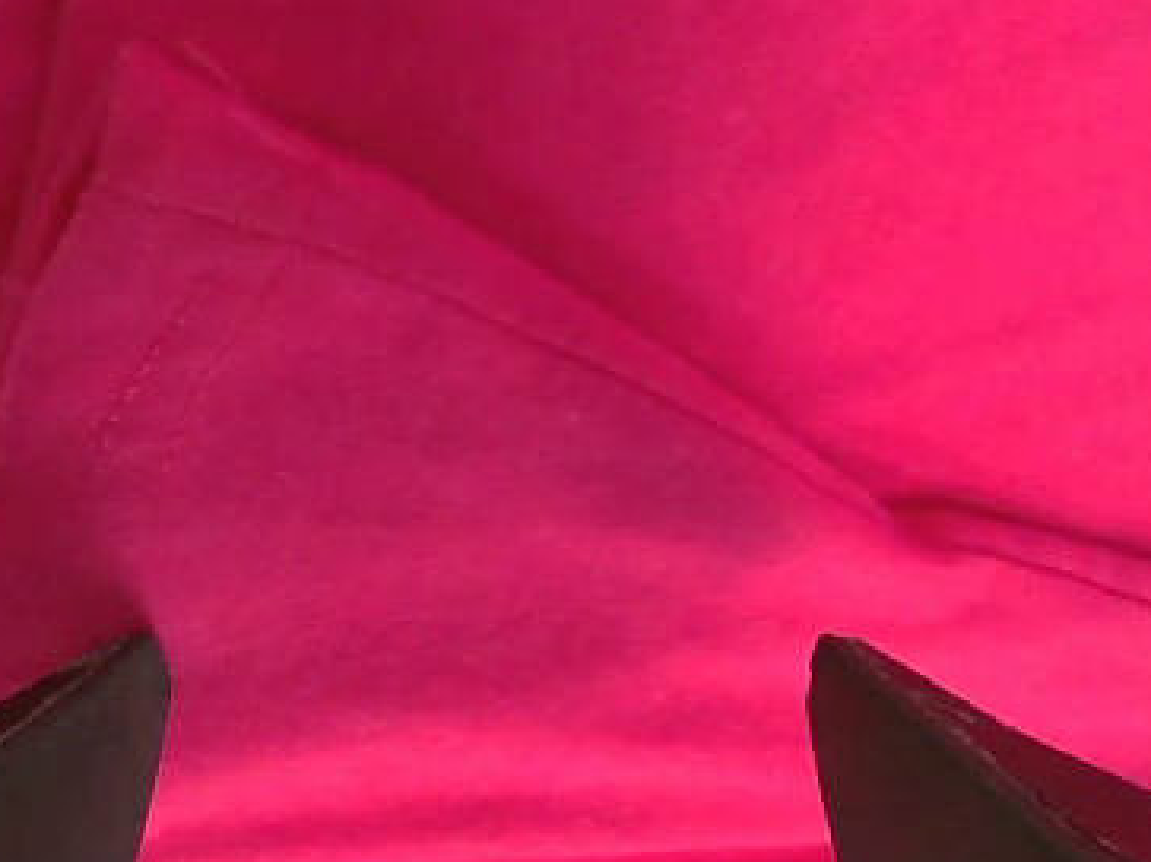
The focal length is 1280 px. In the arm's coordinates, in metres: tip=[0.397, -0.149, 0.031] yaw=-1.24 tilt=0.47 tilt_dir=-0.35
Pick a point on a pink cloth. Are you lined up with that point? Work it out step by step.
Pink cloth: pixel (597, 220)
Going straight down, the gripper lands at: (449, 615)
Gap right in the picture: about 0.019 m
Gap up in the picture: about 0.049 m
Picture right, in the arm's axes = (cos(yaw), sin(yaw)) = (cos(-1.24), sin(-1.24)) = (0.325, -0.946)
Picture up, in the arm's axes = (-sin(yaw), cos(yaw)) = (0.946, 0.325)
Move = gap right * picture right + gap up * picture up = 0.019 * (0.325, -0.946) + 0.049 * (0.946, 0.325) = (0.053, -0.002) m
Target = tip + move = (0.397, -0.149) + (0.053, -0.002) = (0.450, -0.151) m
Length of the move = sqrt(0.053^2 + (-0.002)^2) = 0.053 m
Lined up (within 0.02 m)? 0.053 >= 0.02, so no
